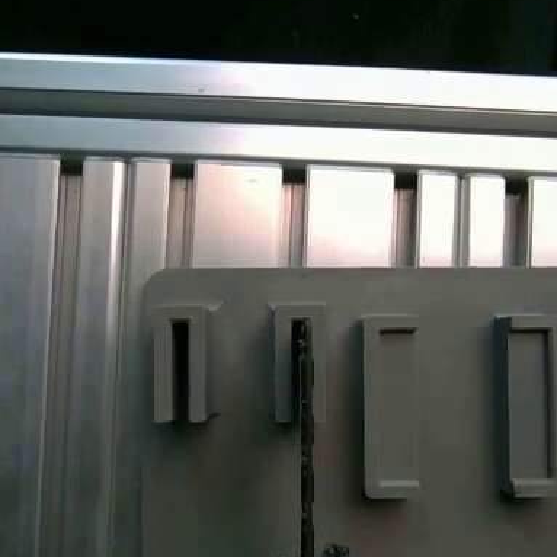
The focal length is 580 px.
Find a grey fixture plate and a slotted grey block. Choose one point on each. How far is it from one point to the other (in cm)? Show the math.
Grey fixture plate: pixel (460, 553), depth ≈ 19.4 cm
Slotted grey block: pixel (531, 341), depth ≈ 18.7 cm
Gap across the image ≈ 7.5 cm
Depth gap = 19.4 - 18.7 = 0.7 cm
Distance = √(gap across the image² + depth gap²) = √(7.5² + 0.7²) = 7.5 cm
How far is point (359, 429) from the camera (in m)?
0.194
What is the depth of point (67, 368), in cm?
19.9
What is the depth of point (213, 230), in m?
0.201
